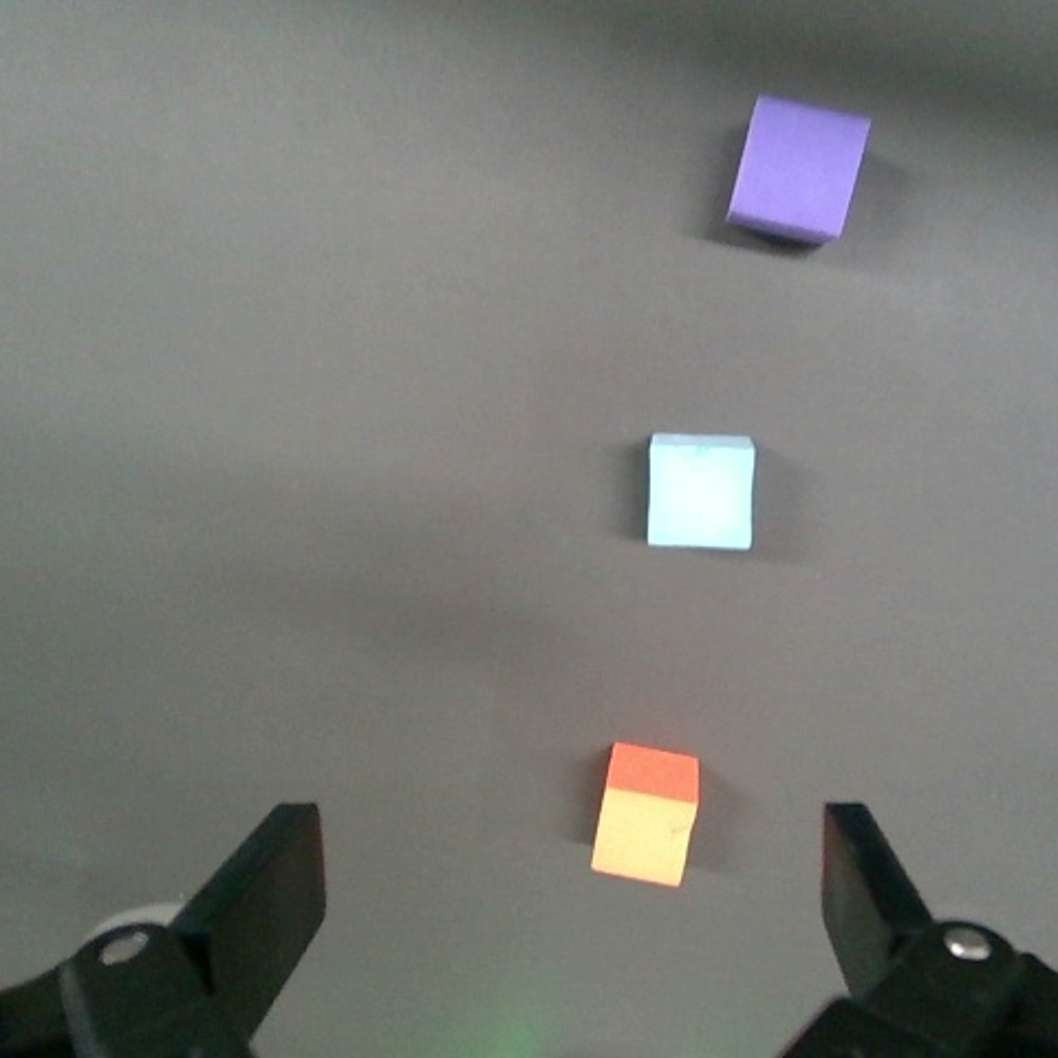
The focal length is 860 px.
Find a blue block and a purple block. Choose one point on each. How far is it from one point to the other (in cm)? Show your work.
Blue block: pixel (697, 490), depth ≈ 49.6 cm
Purple block: pixel (796, 170), depth ≈ 45.0 cm
Difference in the image plane ≈ 17.4 cm
Depth difference = 49.6 − 45.0 = 4.6 cm
Distance = √(difference in the image plane² + depth difference²) = √(17.4² + 4.6²) = 18.0 cm
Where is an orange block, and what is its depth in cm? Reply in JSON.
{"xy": [644, 814], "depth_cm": 54.7}
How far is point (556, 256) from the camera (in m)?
0.529
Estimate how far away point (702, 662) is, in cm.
58.3
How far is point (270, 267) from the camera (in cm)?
54.7
